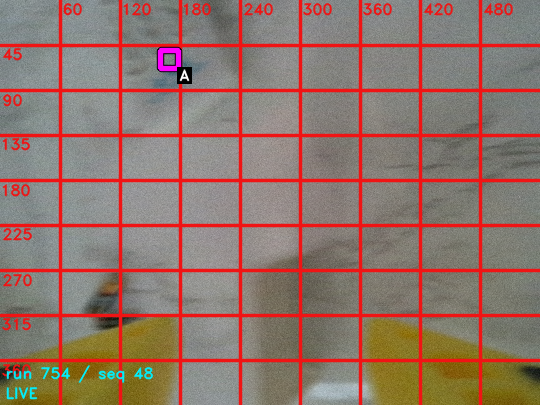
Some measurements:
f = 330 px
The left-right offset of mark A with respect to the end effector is 1.8in left.
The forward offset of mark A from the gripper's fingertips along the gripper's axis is 3.4in.
